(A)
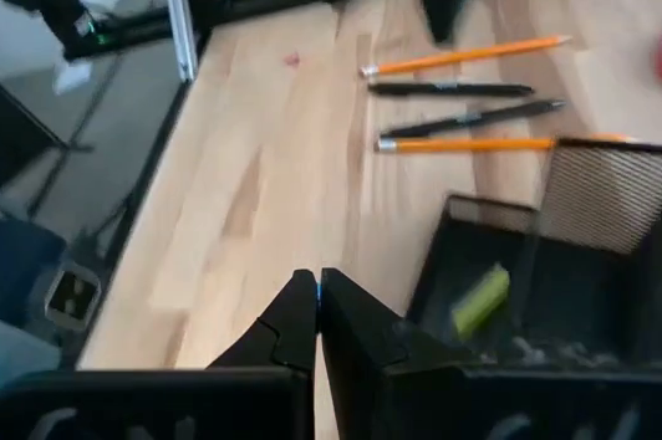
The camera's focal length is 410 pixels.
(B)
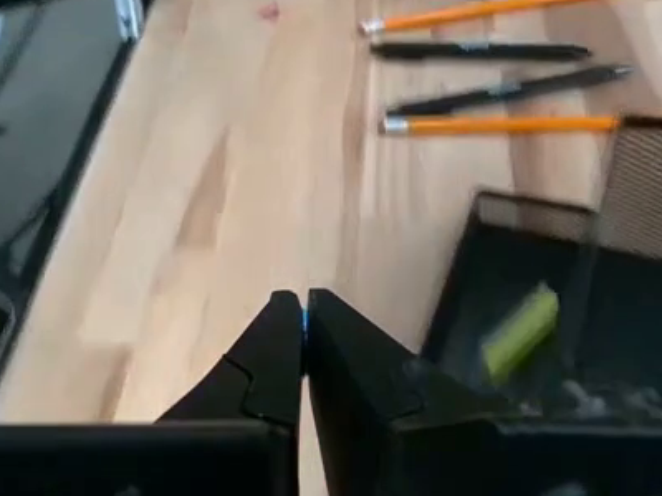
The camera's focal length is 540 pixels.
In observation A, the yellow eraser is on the right.
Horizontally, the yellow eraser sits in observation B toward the right.
